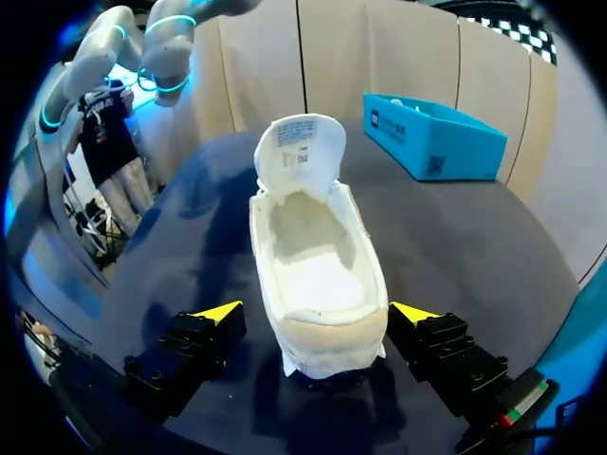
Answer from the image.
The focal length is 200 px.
Query: Find the distance between the blue box seen at 432,136 and the camera.
Result: Around 0.297 m
Query: Say which is nearer to the lens: the tongue seen at 299,143 or the shoe seen at 317,275.
Result: The tongue
Query: between the point at 227,113 and the point at 418,271 which is further from camera
Result: The point at 227,113
Query: Tell me the distance from the viewpoint to the point at 252,122.
Result: Around 1.580 m
Query: Which is nearer to the camera, would you say: the point at 182,290 or the point at 255,124?
Result: The point at 182,290
